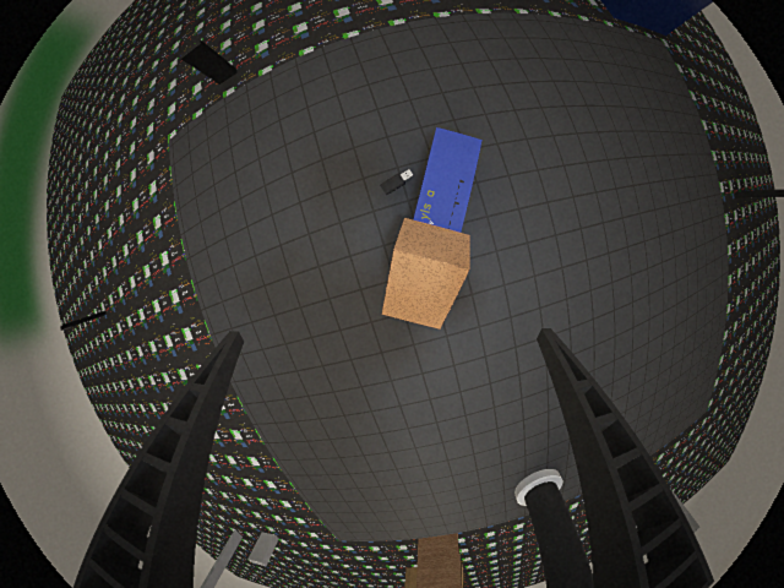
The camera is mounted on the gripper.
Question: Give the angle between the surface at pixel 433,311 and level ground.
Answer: Approximately 38°

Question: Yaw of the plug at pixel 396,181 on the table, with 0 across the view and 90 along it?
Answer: Approximately 32°

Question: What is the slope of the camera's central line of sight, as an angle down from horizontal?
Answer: Approximately 78°

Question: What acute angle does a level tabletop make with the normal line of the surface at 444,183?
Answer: Approximately 90°

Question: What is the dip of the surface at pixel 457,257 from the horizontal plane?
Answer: Approximately 52°

